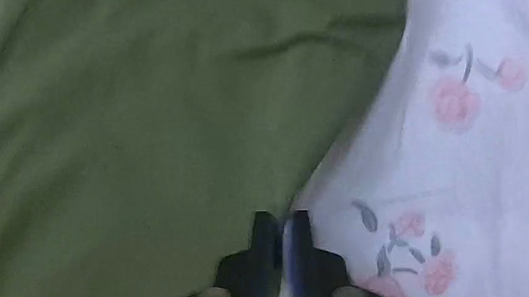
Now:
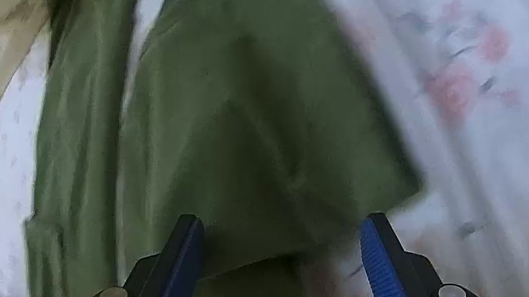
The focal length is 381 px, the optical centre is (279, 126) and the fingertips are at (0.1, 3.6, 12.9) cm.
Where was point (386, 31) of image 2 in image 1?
[330, 205]
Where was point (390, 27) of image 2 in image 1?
[336, 203]
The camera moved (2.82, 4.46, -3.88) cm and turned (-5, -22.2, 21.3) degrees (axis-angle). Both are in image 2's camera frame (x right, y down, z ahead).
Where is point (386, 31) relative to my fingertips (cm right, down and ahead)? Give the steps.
In image 1: (330, 205)
Lens distortion: small
Without the rotation = (330, 205) rotated by (5, 22.2, -21.3) degrees = (516, 123)
Shift in x = 516 - 386 = 130 px
Pixels from centre = 516 - 279 = 237 px
Depth = (focal length * move right - pixels from centre * move ahead) / shift = (381 * 2.82 - 237 * (-3.88)) / 130 = (1074.42 - (-919.56)) / 130 = 1993.98 / 130 = 15.3 cm
Right of the camera: about 4.5 cm
Down from the camera: about -4.0 cm
Offset = (right, down, depth) - fingertips = (4.5, -4.0, 15.3) - (0.1, 3.6, 12.9) = (4.4, -7.6, 2.4) cm
Would closing now pinch that exact spot? no
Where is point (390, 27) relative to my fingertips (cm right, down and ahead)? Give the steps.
In image 1: (336, 203)
Lens distortion: small
Without the rotation = (336, 203) rotated by (5, 22.2, -21.3) degrees = (523, 119)
Shift in x = 523 - 390 = 133 px
Pixels from centre = 523 - 279 = 244 px
Depth = (focal length * move right - pixels from centre * move ahead) / shift = (381 * 2.82 - 244 * (-3.88)) / 133 = (1074.42 - (-946.72)) / 133 = 2021.14 / 133 = 15.2 cm
Right of the camera: about 4.7 cm
Down from the camera: about -4.2 cm
Offset = (right, down, depth) - fingertips = (4.7, -4.2, 15.2) - (0.1, 3.6, 12.9) = (4.6, -7.8, 2.3) cm
Would closing now pinch that exact spot? no
